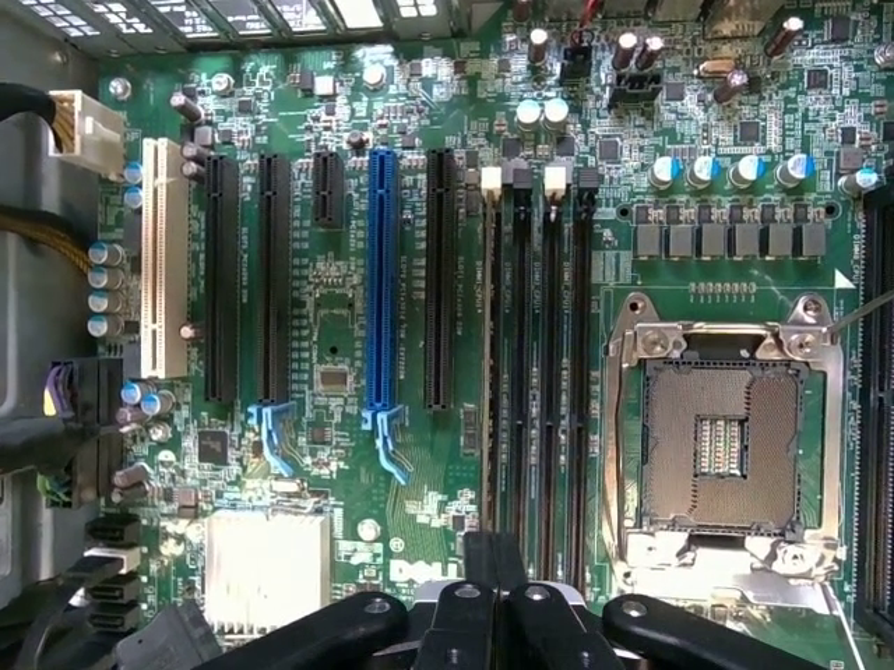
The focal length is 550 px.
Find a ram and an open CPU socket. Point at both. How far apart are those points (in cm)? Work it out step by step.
Ram: at (492, 363), depth ≈ 19.4 cm
Open CPU socket: at (728, 432), depth ≈ 18.6 cm
Offset across the image ≈ 8.3 cm
Depth offset = 19.4 − 18.6 = 0.8 cm
Distance = √(offset across the image² + depth offset²) = √(8.3² + 0.8²) = 8.3 cm
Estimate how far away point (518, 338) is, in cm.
19.2
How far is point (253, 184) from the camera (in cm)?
20.6
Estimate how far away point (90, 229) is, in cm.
21.3
